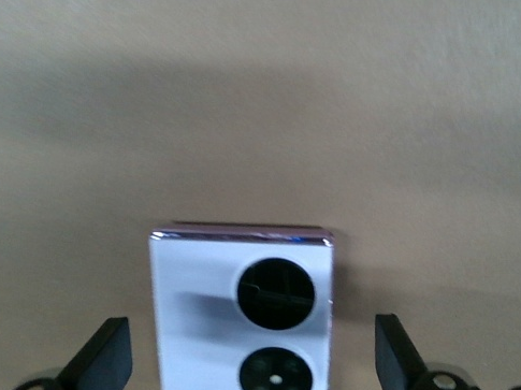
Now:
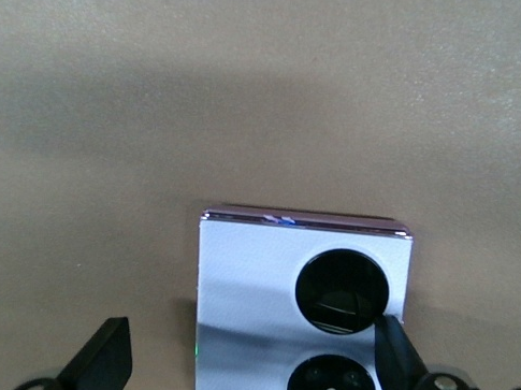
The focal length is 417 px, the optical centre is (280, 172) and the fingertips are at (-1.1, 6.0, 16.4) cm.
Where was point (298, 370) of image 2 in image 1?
[246, 361]
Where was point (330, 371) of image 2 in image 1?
[272, 361]
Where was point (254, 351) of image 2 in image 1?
[207, 347]
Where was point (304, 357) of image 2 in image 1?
[250, 350]
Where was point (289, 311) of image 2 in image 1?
[232, 312]
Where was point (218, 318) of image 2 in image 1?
[175, 320]
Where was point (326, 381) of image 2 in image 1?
[270, 370]
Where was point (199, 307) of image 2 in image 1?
[157, 312]
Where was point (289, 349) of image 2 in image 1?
[236, 344]
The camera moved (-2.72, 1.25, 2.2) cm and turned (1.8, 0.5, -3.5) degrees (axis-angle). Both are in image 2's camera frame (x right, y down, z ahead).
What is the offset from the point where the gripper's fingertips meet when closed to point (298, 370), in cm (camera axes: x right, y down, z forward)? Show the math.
Match in image 1: (246, 361)
Lens distortion: small
Corrected for the turn = (246, 361) rotated by (-1.8, -0.5, 3.5) degrees = (230, 375)
Disparity in x = 230 − 298 = -68 px
Pixels from centre = 230 − 280 = -50 px
Depth = (focal length × move right − pixels from centre × move ahead) / disparity = (417 × (-2.72) − (-50) × 2.2) / (-68) = (-1134.24 − (-110)) / (-68) = -1024.24 / (-68) = 15.1 cm
Right of the camera = (x − centre x) × depth / focal length = (298 − 280) × 15.1 / 417 = 0.7 cm
Down from the camera = (y − centre y) × depth / focal length = (370 − 172) × 15.1 / 417 = 7.2 cm
Offset = (right, down, depth) − fingertips = (0.7, 7.2, 15.1) − (-1.1, 6.0, 16.4) = (1.8, 1.2, -1.3) cm
Would closing now pinch that exact spot? maybe
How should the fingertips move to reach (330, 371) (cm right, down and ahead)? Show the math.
Match in image 1: (272, 361)
Lens distortion: small
Corrected for the turn = (272, 361) rotated by (-1.8, -0.5, 3.5) degrees = (256, 376)
Disparity in x = 256 − 330 = -74 px
Pixels from centre = 256 − 280 = -24 px
Depth = (focal length × move right − pixels from centre × move ahead) / disparity = (417 × (-2.72) − (-24) × 2.2) / (-74) = (-1134.24 − (-52.8)) / (-74) = -1081.44 / (-74) = 14.6 cm
Right of the camera = (x − centre x) × depth / focal length = (330 − 280) × 14.6 / 417 = 1.8 cm
Down from the camera = (y − centre y) × depth / focal length = (371 − 172) × 14.6 / 417 = 7.0 cm
Offset = (right, down, depth) − fingertips = (1.8, 7.0, 14.6) − (-1.1, 6.0, 16.4) = (2.9, 1.0, -1.8) cm
Would closing now pinch that exact spot? maybe
